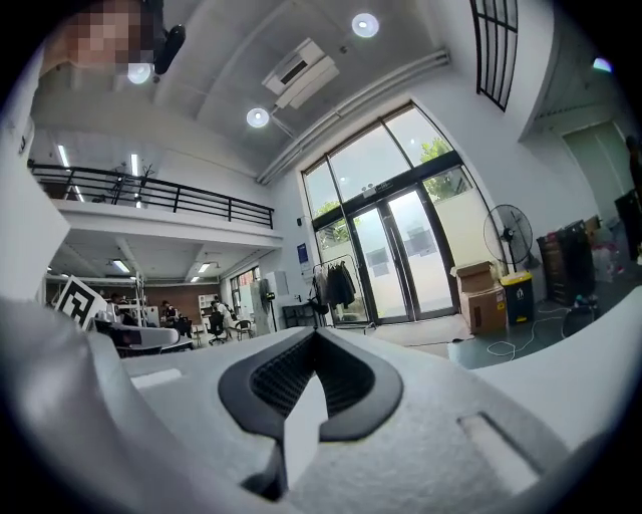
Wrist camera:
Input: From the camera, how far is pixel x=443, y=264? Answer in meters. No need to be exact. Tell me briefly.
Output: 2.1 m or so.
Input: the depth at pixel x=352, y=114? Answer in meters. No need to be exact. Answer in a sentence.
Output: I'd say 3.0 m.
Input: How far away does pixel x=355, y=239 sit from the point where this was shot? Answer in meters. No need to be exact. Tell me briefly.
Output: Maybe 3.2 m.
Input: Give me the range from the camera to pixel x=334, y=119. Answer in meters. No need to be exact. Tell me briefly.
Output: Maybe 3.0 m.
